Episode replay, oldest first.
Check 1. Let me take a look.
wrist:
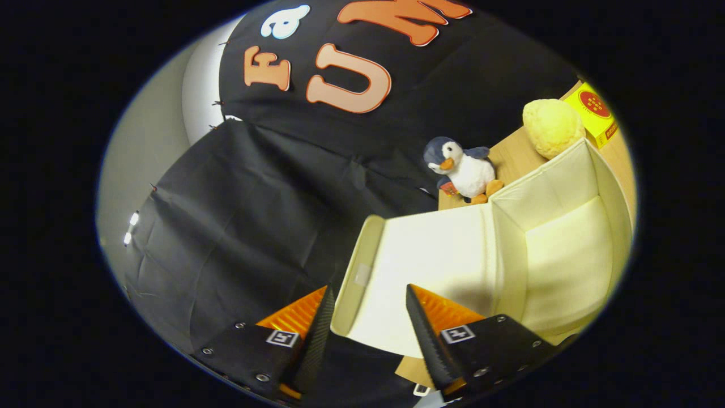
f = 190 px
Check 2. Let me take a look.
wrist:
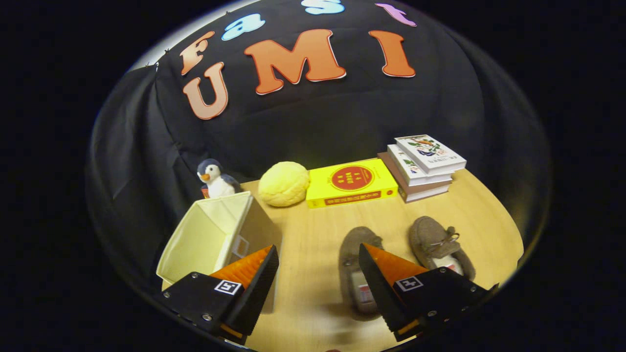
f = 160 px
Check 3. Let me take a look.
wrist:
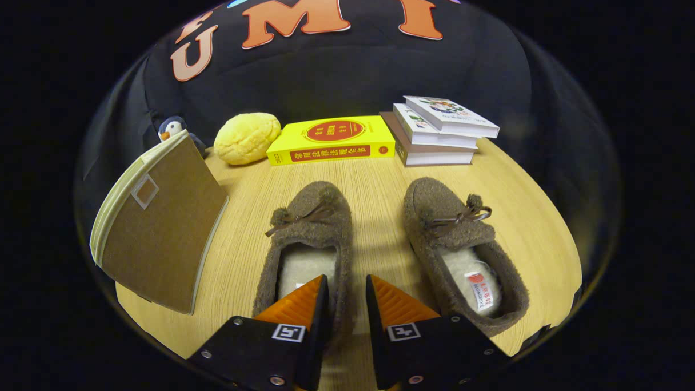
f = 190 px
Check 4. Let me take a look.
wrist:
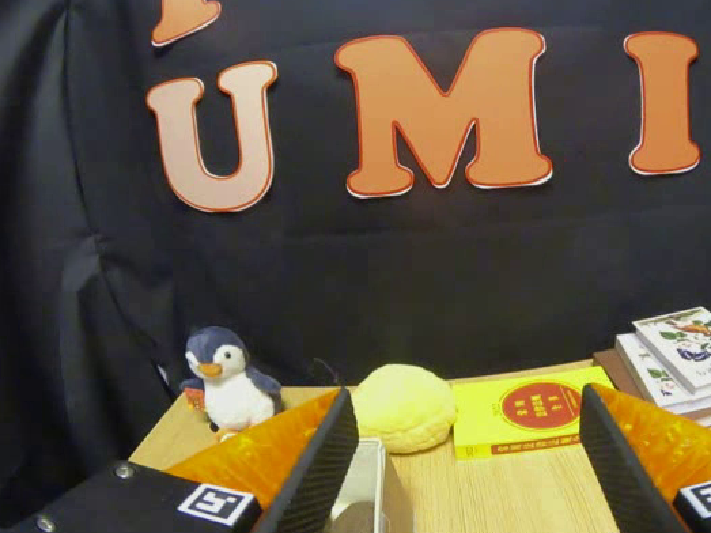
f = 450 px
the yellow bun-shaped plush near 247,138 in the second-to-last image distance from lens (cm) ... 34.4
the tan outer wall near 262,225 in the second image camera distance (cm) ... 31.2
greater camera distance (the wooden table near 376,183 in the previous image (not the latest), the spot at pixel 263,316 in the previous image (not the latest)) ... wooden table near 376,183 in the previous image (not the latest)
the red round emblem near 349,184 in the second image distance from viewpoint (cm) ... 47.0
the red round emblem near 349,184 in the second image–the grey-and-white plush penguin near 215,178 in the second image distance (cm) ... 48.5
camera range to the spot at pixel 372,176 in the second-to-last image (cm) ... 33.2
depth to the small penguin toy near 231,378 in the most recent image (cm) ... 69.8
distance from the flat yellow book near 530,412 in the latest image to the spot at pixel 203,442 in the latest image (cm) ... 56.0
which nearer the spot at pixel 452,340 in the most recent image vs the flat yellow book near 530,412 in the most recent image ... flat yellow book near 530,412 in the most recent image
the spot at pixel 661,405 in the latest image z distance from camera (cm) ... 49.2
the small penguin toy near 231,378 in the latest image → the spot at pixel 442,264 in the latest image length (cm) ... 43.7
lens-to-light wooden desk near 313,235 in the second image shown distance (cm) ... 37.8
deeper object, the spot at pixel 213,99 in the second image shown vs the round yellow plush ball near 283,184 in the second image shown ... spot at pixel 213,99 in the second image shown
